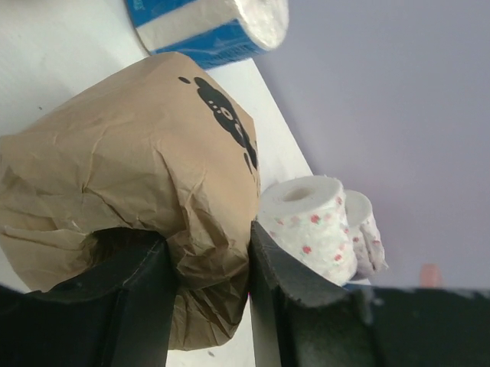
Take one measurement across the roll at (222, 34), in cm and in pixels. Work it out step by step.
Real size: about 12.9 cm
Edges: (138, 34), (285, 34)
Apparent size = 285 - 138 = 147 px
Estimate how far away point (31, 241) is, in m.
0.113
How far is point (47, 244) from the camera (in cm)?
11.3
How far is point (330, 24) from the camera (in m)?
0.392
